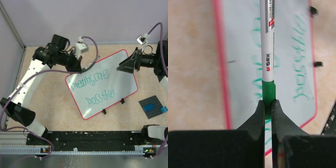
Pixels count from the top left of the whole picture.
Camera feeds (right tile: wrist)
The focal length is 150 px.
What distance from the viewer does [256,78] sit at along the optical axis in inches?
8.89

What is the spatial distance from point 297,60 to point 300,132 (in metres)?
0.27

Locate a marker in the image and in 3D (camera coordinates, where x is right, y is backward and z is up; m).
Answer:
(267,52), at (0.013, -0.121, 0.025)

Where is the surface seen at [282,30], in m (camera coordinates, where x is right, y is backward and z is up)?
(0.058, -0.283, 0.102)

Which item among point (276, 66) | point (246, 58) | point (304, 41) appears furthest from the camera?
point (304, 41)

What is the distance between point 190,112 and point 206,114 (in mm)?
41

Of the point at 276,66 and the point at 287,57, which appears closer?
the point at 276,66

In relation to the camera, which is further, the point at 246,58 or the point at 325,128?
the point at 325,128

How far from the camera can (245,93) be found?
20.9cm

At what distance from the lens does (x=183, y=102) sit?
0.42 m

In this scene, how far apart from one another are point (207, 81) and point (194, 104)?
7.0 centimetres

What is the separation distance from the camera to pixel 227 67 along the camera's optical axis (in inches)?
7.42

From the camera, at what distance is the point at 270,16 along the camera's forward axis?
11.0 cm

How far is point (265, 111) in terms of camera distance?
0.11 meters

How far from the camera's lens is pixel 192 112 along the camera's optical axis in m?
0.42

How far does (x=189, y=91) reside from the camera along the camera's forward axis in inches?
16.37

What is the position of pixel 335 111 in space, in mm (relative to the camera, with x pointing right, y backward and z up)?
(254, -433, -85)

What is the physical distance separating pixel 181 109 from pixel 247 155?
0.42 m
